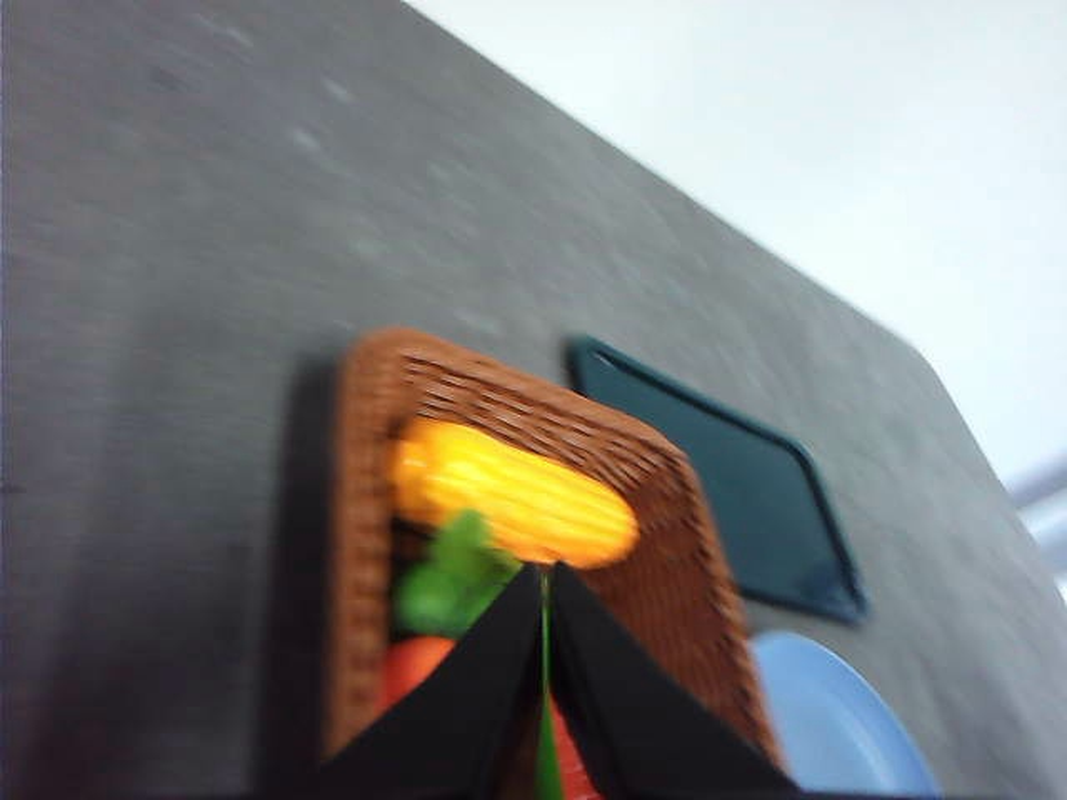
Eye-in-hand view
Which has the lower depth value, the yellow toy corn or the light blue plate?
the yellow toy corn
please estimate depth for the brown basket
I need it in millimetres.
358 millimetres
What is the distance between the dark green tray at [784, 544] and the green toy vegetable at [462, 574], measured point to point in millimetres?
348 millimetres
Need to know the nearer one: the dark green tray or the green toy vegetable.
the green toy vegetable
